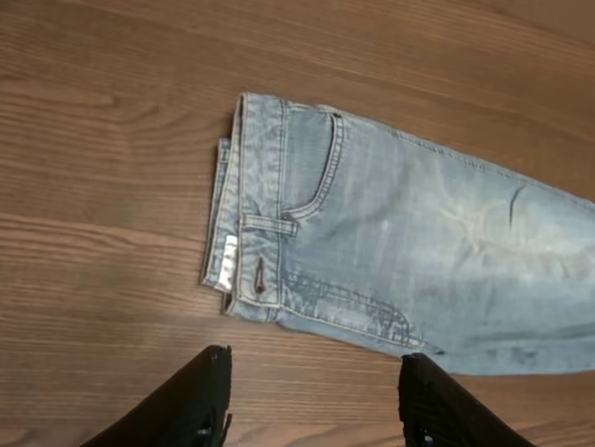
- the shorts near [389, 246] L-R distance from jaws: right: 70 mm
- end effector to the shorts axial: 280 mm
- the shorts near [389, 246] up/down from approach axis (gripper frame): down: 124 mm
